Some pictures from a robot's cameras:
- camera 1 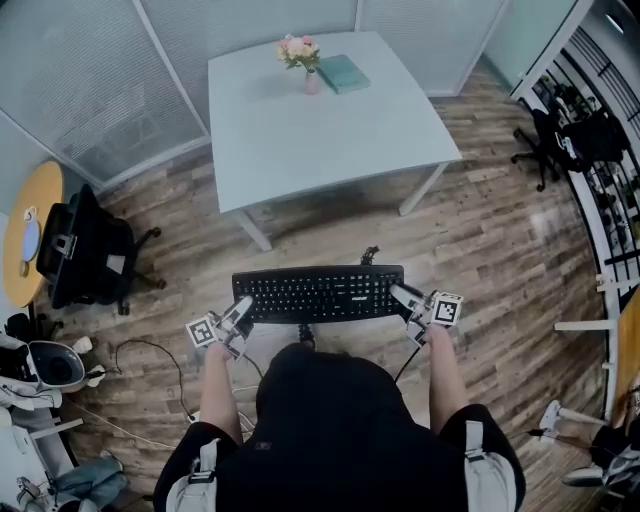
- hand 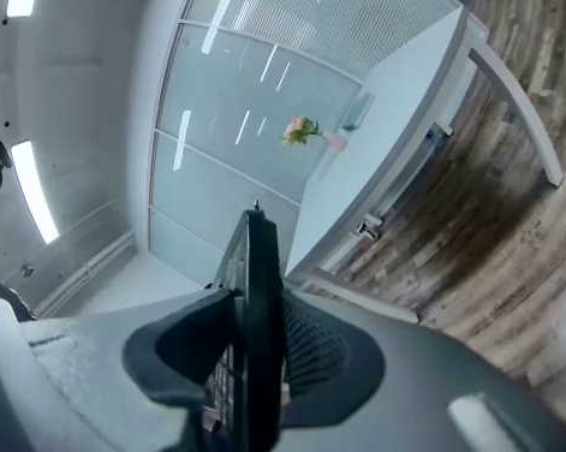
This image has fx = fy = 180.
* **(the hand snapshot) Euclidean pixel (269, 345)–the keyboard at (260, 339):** 6mm
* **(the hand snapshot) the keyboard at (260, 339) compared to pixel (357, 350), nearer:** Pixel (357, 350)
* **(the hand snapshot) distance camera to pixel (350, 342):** 59mm
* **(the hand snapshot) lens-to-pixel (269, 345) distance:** 87mm
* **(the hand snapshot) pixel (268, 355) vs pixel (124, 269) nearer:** Pixel (268, 355)
